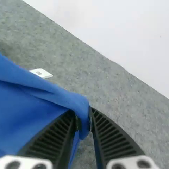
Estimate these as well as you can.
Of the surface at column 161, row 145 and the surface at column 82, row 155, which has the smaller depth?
Pretty sure it's the surface at column 82, row 155.
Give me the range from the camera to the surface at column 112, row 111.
Depth: 34.1 centimeters.
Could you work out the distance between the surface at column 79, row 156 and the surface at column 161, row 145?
About 19.9 centimeters, straight-line.
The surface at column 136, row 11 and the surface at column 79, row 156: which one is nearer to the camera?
Looks like the surface at column 79, row 156.
